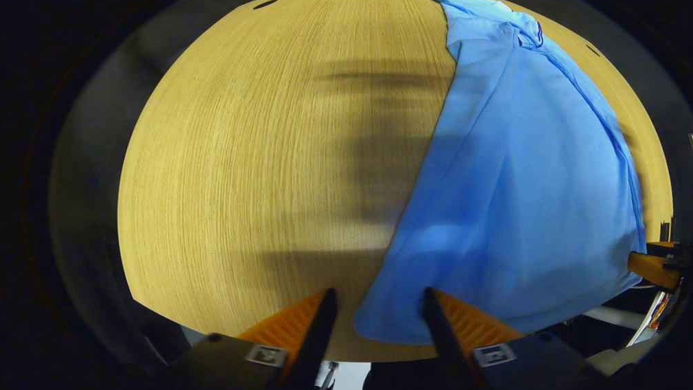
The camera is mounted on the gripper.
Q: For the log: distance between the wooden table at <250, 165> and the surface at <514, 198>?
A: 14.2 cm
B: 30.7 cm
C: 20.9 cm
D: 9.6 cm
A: C
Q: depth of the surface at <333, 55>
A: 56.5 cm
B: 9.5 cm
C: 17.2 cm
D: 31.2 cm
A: C
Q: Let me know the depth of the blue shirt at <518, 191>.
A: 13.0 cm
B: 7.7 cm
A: A
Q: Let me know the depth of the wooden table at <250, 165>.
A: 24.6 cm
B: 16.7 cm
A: B
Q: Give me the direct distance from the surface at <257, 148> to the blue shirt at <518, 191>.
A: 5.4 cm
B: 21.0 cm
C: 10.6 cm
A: B
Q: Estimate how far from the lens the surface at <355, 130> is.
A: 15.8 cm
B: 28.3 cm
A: A
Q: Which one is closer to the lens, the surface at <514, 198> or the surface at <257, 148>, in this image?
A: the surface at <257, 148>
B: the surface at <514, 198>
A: B
